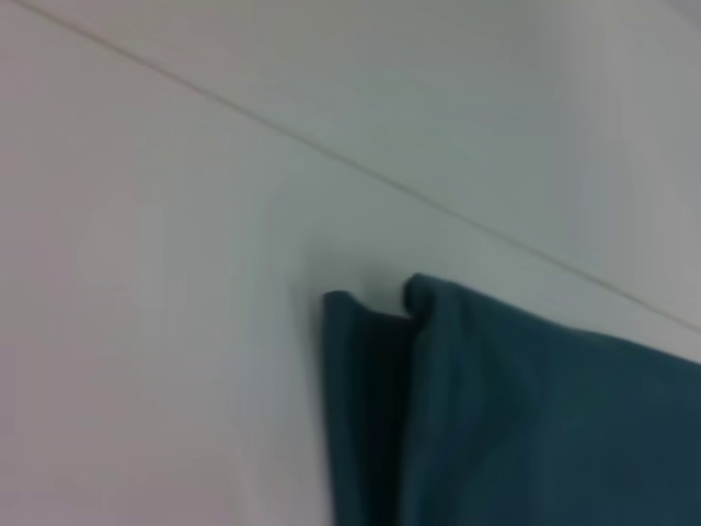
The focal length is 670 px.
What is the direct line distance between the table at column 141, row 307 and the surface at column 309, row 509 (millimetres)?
89 mm.
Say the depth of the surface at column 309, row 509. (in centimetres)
22.7 cm.
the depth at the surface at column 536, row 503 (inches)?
11.0 in.
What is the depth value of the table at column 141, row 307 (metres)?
0.229 m.
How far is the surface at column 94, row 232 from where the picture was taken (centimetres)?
23.4 cm.
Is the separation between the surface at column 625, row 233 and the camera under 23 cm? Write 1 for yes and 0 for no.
0
